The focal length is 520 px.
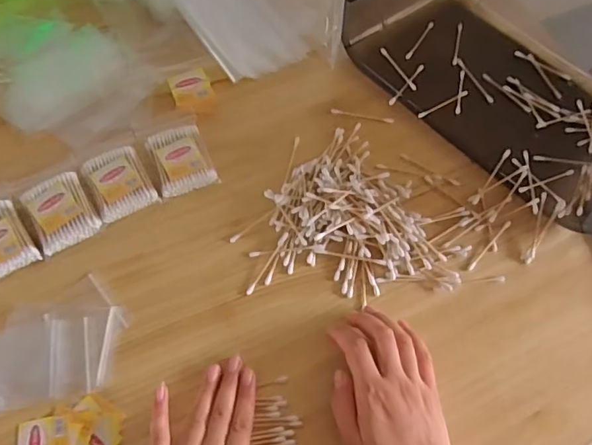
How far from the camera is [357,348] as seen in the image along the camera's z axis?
427mm

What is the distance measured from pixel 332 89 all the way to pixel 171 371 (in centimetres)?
34.5

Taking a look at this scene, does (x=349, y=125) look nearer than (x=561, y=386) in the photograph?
No

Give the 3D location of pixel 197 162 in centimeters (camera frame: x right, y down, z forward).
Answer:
(-10.0, -6.2, 53.4)

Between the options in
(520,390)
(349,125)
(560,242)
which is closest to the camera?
(520,390)

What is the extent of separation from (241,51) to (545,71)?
36.6cm

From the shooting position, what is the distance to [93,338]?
0.47 metres

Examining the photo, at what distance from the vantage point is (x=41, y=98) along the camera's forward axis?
22.79 inches

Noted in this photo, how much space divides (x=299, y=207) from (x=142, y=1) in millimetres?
333

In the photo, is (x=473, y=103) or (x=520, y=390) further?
(x=473, y=103)

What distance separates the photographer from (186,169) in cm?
53.0

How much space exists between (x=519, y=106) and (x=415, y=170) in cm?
15.2

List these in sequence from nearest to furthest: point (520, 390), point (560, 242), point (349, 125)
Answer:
point (520, 390) < point (560, 242) < point (349, 125)

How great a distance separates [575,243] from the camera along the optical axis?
520 mm

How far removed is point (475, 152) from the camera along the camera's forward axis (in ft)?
1.83

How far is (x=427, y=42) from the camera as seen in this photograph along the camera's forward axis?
61.8 cm

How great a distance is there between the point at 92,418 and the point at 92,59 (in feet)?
1.27

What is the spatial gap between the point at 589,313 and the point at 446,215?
159 millimetres

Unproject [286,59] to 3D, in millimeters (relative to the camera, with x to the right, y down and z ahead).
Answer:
(-11, -191, 608)

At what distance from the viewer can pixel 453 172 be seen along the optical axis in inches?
21.74

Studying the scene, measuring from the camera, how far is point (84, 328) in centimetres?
47.1

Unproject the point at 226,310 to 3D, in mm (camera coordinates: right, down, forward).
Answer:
(-65, 82, 487)

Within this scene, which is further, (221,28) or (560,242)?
(221,28)
